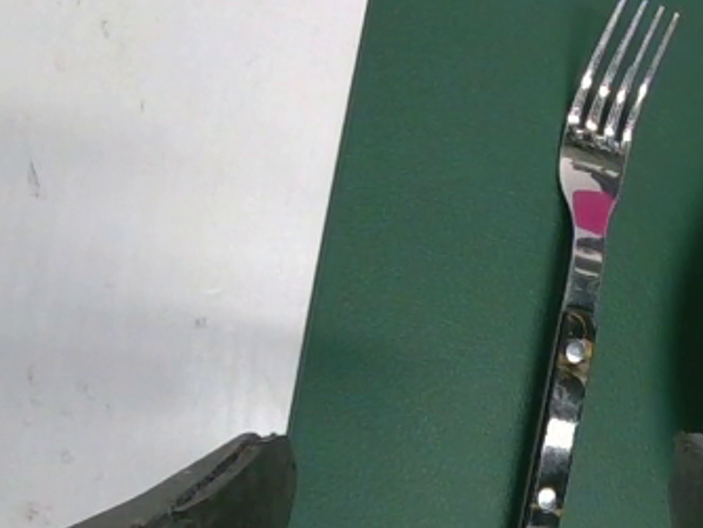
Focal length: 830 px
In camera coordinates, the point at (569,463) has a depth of 24.4 cm.
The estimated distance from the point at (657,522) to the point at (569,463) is 4.6 cm.
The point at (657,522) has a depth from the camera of 25.9 cm.
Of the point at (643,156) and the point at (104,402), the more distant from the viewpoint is the point at (643,156).
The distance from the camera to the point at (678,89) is 27.6 cm.
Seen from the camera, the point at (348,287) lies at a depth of 24.4 cm.
